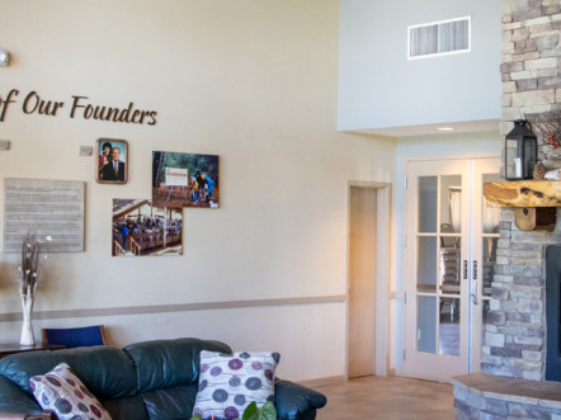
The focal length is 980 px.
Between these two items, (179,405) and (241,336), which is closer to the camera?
(179,405)

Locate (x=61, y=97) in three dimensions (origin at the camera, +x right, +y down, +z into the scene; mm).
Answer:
(-1713, -890, 7862)

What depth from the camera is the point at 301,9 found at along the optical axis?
9411 mm

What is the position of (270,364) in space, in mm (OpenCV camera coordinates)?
(-57, 976, 6225)

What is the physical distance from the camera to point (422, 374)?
392 inches

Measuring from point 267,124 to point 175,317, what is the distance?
1.99 meters

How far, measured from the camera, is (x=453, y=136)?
384 inches

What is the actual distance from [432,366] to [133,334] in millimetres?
3220

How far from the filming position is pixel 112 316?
26.7 feet

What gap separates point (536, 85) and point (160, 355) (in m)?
3.38

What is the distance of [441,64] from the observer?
877cm

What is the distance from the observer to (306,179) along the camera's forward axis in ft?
31.1

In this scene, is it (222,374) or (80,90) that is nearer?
(222,374)

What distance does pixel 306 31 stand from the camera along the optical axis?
31.0 feet

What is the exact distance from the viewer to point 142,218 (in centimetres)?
831

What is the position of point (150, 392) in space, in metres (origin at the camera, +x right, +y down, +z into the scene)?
(-0.81, 1.15, 6.27)

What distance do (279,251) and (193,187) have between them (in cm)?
115

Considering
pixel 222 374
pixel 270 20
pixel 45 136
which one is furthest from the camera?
pixel 270 20

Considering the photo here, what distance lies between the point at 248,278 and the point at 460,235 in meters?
2.22

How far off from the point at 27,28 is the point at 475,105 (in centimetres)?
378

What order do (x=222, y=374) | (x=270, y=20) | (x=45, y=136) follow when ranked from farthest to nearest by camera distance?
(x=270, y=20) > (x=45, y=136) > (x=222, y=374)

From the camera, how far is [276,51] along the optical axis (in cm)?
922
